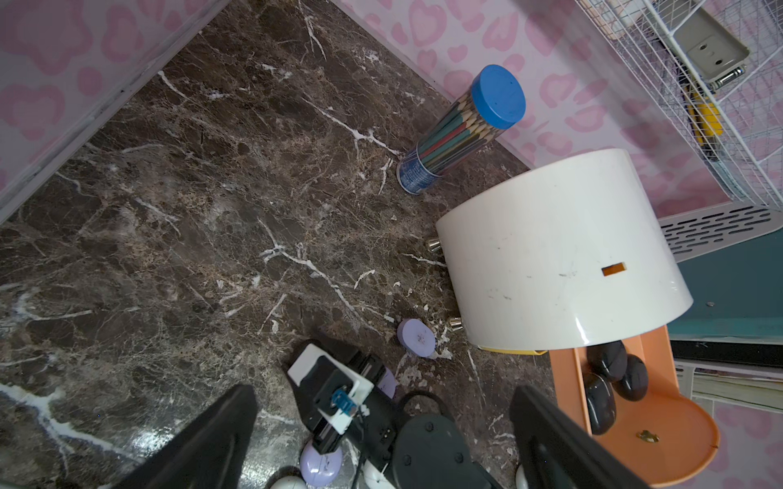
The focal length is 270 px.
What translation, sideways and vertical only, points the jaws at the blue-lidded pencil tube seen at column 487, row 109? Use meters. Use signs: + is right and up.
(0.11, 0.08)
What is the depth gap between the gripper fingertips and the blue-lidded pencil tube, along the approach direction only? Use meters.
0.26
